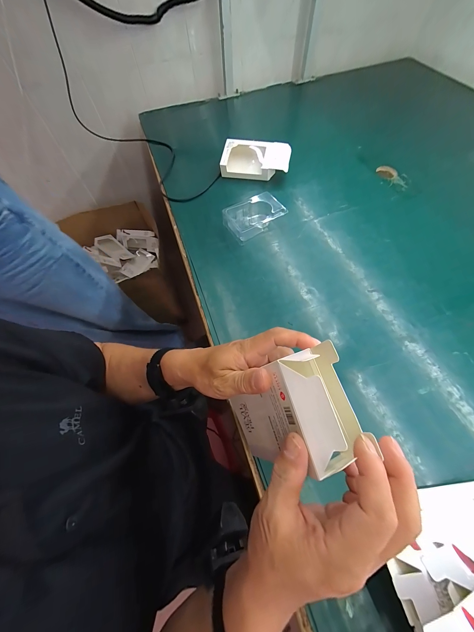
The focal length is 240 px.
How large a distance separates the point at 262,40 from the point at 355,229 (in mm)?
1013

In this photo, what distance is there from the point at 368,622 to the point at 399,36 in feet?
6.410

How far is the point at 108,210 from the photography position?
1126 millimetres

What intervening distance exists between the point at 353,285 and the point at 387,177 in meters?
0.416

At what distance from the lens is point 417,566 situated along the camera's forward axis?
0.251 meters

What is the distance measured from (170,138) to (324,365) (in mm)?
1293

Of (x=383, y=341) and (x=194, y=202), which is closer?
(x=383, y=341)

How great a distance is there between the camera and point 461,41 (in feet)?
3.313

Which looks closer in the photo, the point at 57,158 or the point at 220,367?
the point at 220,367

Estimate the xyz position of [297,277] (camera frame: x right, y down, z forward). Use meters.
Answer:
(0.129, -0.083, 0.503)

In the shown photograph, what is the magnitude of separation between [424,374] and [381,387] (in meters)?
0.079

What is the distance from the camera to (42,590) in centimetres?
15.3

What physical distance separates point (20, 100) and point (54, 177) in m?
0.265

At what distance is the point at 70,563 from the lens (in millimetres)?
174

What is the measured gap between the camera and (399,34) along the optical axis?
1.093 meters

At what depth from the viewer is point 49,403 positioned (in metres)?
0.222

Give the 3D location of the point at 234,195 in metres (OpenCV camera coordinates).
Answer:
(-0.007, -0.331, 0.644)

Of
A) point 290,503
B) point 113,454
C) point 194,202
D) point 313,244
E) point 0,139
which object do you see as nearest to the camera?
point 290,503

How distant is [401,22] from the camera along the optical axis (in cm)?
105.6

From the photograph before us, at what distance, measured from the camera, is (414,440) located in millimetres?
351

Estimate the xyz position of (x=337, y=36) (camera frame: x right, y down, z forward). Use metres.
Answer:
(0.445, -1.243, 1.044)

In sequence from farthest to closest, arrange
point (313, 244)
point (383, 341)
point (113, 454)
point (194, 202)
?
point (194, 202), point (313, 244), point (383, 341), point (113, 454)

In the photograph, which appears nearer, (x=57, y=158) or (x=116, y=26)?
(x=116, y=26)
